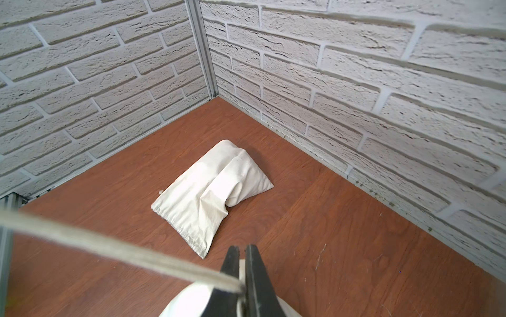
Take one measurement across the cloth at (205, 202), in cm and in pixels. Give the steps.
Actual size ≈ 22.3 cm
Endpoints: (177, 231), (250, 157)
Apparent size = √((250 - 177)² + (231 - 157)²) = 104 px
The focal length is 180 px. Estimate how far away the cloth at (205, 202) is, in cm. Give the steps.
Distance = focal length × actual size / apparent size = 180 × 22.3 / 104 = 38.6 cm
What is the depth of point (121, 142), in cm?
67.2
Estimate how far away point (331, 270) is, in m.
0.324
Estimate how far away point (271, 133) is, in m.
0.572
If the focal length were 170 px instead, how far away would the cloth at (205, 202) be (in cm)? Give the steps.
Distance = focal length × actual size / apparent size = 170 × 22.3 / 104 = 36.5 cm
